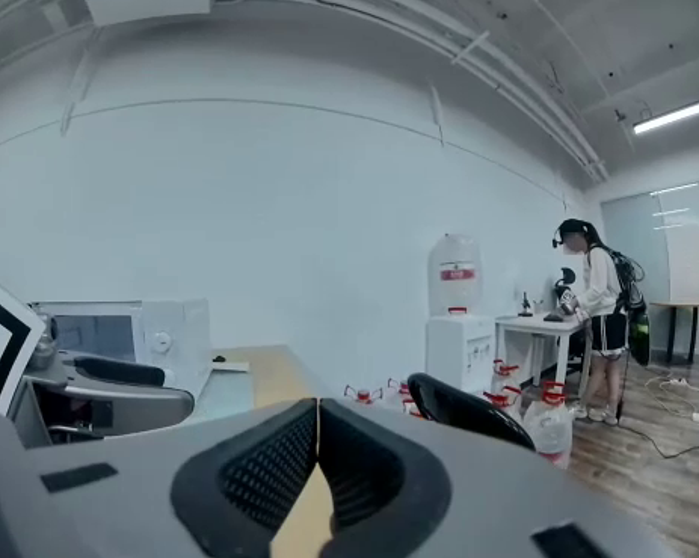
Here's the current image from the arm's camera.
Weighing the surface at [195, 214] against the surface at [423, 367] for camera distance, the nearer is the surface at [195, 214].
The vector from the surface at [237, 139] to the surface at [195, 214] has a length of 472 mm.
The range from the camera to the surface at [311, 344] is 1121 mm.
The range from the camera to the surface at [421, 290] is 1399 mm.
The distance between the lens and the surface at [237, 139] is 1018 mm.
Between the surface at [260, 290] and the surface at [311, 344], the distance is 377 mm.
